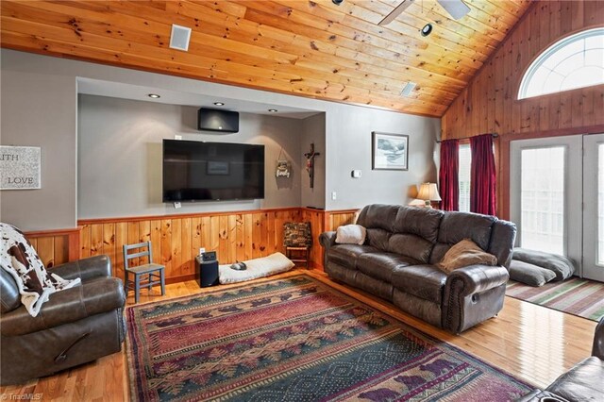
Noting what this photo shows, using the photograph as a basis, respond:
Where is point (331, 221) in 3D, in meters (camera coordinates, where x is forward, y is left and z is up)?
(4.86, -0.48, -0.33)

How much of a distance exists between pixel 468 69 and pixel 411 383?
205 inches

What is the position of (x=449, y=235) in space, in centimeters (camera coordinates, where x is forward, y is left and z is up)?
(353, -172, -40)

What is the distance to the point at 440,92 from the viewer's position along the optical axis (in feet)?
17.9

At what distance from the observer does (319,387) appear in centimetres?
211

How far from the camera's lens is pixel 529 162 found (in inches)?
191

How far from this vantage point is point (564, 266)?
4238 mm

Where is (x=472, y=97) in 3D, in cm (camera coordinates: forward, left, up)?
(554, -312, 189)

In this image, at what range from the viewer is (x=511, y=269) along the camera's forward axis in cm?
430

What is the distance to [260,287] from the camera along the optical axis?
404 centimetres

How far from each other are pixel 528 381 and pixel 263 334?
6.79ft

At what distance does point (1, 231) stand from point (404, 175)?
5463 millimetres

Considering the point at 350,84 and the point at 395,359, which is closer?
the point at 395,359

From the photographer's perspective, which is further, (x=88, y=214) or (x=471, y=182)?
(x=471, y=182)

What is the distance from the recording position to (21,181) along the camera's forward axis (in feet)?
9.53

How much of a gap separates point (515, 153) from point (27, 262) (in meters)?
6.36

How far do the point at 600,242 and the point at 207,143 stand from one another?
5.68m

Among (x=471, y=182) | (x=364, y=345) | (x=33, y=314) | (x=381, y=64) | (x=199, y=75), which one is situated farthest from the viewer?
(x=471, y=182)

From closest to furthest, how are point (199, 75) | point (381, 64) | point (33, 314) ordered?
point (33, 314)
point (199, 75)
point (381, 64)

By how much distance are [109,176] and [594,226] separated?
259 inches

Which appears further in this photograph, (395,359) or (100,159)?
(100,159)

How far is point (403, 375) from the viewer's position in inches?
87.5

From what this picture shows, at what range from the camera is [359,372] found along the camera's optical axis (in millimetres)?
2264
